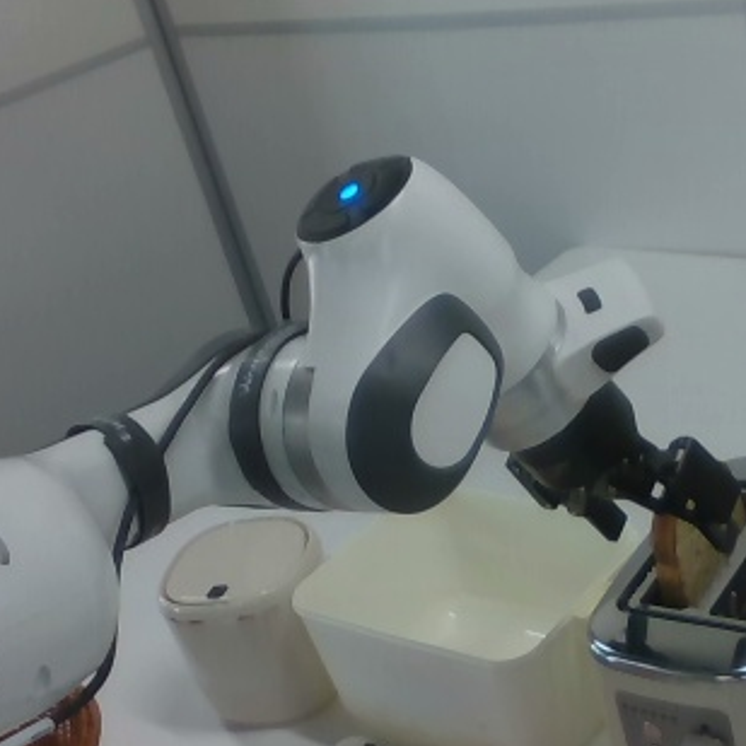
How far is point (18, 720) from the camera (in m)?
0.578
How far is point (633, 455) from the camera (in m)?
0.876
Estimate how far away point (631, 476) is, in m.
0.891
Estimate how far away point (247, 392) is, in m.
0.758
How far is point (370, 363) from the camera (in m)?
0.715
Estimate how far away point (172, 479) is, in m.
0.757
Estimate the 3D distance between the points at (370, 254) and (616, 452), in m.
0.215
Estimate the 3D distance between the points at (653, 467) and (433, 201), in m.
0.230
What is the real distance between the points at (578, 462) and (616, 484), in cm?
4.8
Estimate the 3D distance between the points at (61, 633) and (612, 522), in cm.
48.9
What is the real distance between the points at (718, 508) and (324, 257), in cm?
29.3
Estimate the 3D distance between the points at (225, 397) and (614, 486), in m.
0.252
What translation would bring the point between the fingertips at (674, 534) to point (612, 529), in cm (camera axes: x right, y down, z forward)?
-4.1, -0.3, 2.0
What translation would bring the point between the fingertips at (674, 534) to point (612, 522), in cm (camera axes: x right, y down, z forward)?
-4.1, -0.8, 2.0
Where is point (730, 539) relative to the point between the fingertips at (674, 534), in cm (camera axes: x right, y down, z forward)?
3.0, 0.3, -4.7
